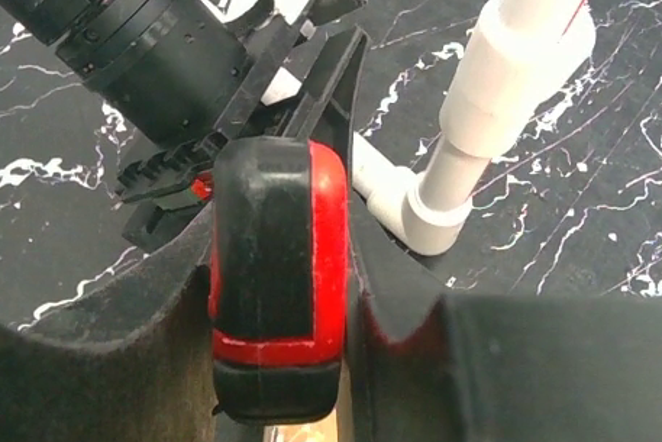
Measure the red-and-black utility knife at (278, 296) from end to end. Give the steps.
Actual size ≈ 4.3 cm
Edges: (275, 424), (282, 138)
Size in pixels = √((282 − 275)² + (424 − 138)²) = 286 px
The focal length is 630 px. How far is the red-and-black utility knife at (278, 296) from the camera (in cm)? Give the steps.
Depth = focal length × actual size / size in pixels = 630 × 4.3 / 286 = 9.5 cm
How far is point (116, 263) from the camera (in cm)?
34.2
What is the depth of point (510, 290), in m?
0.347
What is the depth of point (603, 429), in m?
0.030
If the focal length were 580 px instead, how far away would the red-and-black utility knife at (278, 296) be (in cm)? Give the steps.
Depth = focal length × actual size / size in pixels = 580 × 4.3 / 286 = 8.7 cm
